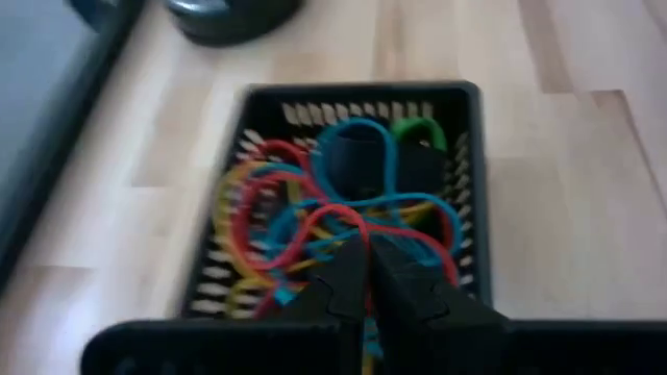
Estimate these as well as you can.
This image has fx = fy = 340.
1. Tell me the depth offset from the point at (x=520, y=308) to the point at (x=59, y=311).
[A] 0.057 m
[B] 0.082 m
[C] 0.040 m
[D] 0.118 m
[C]
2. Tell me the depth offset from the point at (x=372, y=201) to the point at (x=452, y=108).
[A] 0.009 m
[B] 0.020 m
[B]
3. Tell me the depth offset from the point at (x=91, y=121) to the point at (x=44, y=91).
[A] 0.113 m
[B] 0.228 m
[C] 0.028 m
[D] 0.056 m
[D]
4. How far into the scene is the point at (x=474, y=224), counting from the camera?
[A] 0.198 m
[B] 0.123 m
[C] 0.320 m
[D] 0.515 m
[B]
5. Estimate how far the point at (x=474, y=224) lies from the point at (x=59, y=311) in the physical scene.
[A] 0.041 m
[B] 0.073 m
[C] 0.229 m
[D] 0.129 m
[C]
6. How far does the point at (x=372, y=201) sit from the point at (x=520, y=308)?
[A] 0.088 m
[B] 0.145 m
[A]
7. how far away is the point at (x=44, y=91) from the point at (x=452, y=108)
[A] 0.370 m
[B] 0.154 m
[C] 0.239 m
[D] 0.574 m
[A]
